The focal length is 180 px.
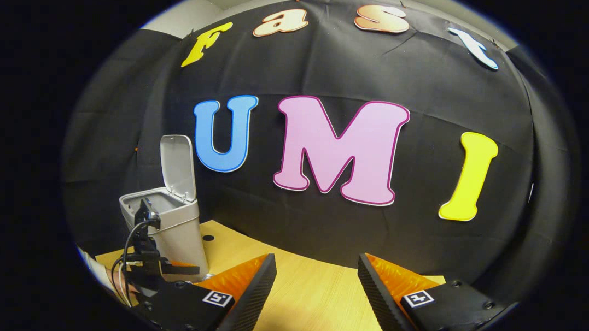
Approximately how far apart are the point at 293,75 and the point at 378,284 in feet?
1.947

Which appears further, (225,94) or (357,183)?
(225,94)

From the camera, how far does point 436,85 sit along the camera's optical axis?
1.085 feet

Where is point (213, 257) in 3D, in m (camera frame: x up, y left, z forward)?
(-0.389, 0.327, 0.535)

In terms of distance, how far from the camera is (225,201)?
67.0 cm

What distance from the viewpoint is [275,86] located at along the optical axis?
52.0cm

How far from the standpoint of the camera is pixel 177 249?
13.93 inches

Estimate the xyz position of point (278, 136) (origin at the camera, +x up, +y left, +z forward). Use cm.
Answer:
(10.3, 5.0, 53.5)

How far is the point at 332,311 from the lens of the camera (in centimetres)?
31.6

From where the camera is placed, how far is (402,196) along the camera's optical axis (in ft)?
1.328

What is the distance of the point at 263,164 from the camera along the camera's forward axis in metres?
0.571

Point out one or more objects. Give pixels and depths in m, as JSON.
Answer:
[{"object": "bin", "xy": [172, 228], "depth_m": 0.353}]

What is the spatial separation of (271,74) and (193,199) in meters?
0.513

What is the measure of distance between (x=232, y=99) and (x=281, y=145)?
0.286 m

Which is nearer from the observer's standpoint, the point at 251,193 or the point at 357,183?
the point at 357,183

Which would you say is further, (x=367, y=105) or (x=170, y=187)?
(x=170, y=187)

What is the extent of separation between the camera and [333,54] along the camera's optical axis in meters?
0.444

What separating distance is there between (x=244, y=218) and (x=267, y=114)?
456mm
